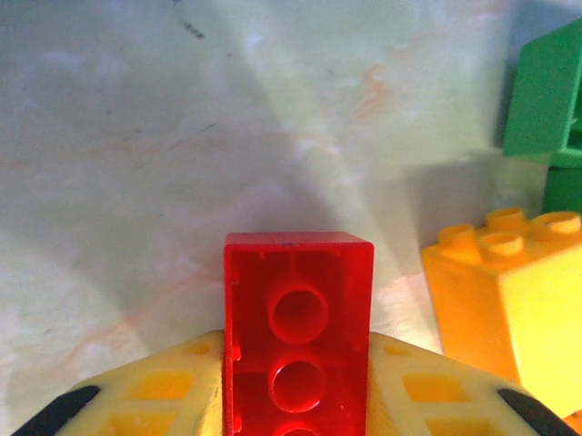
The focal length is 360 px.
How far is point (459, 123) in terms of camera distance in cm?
10.3

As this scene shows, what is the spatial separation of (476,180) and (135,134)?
3.75 inches

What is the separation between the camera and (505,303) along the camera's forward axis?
75 mm

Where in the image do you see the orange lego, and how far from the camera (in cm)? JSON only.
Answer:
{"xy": [509, 300], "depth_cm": 7.5}

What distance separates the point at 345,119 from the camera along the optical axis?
0.097 meters

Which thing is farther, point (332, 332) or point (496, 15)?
point (496, 15)

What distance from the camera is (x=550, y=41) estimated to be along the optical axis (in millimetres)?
90

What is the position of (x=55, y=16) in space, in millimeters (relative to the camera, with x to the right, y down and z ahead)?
(-54, -47, 82)

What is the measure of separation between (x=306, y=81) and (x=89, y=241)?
6.9cm

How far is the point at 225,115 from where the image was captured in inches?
3.58

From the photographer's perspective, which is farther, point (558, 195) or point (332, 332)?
point (558, 195)

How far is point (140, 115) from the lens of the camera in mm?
87

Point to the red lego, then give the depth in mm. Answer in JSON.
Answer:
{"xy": [298, 300], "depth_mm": 80}

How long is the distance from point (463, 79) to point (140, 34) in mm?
87

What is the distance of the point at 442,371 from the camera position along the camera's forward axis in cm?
6.9

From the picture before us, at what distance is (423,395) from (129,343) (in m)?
0.072

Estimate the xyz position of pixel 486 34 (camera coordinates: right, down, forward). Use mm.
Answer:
(56, -53, 101)

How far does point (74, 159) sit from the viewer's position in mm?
86
